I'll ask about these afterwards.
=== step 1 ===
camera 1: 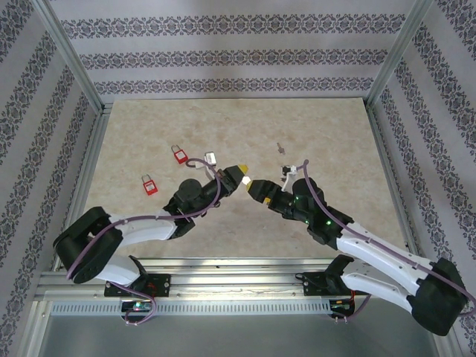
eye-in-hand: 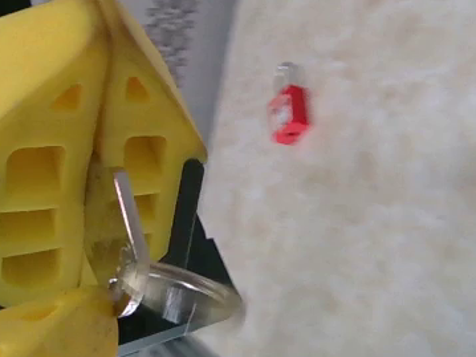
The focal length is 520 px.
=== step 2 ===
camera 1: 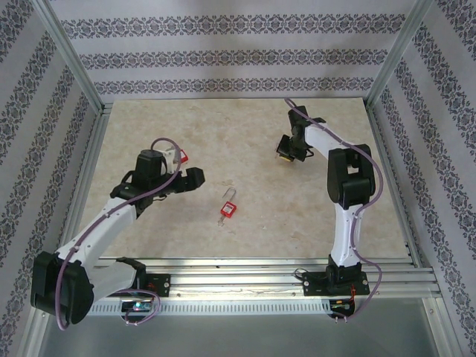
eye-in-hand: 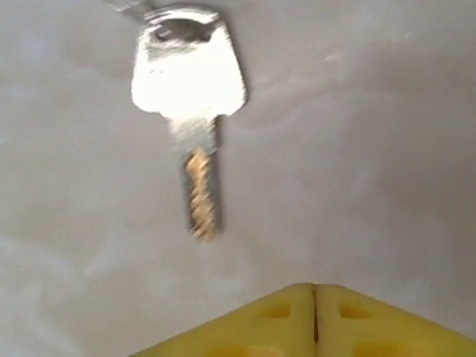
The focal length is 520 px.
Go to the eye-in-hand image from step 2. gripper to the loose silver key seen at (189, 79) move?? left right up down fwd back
left: 26 millimetres, up: 31 millimetres, forward: 34 millimetres
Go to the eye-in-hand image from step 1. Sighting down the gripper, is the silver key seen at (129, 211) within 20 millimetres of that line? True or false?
false
